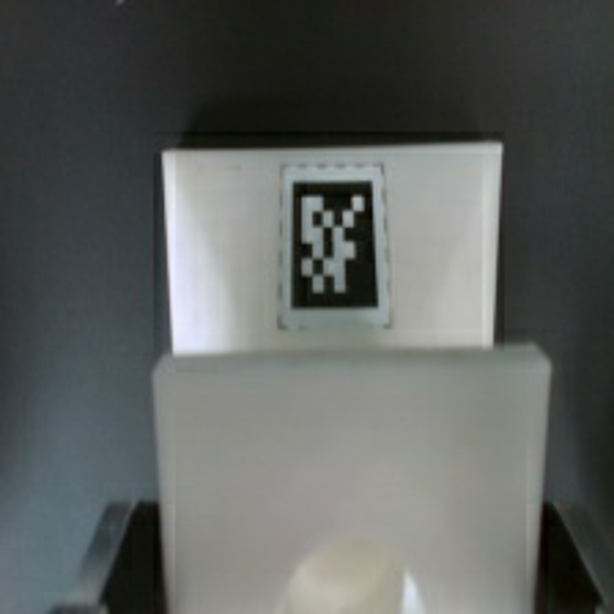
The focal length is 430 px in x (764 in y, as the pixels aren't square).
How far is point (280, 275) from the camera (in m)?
0.11
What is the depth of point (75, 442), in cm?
12.9
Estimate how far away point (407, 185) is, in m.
0.11
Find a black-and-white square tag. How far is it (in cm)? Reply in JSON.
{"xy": [333, 223], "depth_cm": 10.8}
